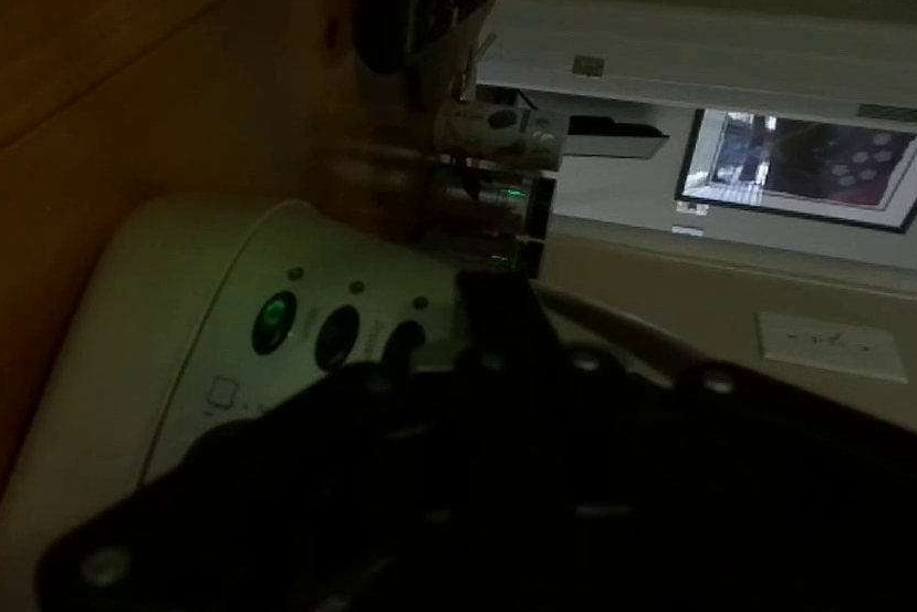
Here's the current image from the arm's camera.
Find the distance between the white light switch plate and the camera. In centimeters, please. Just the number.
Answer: 72.0
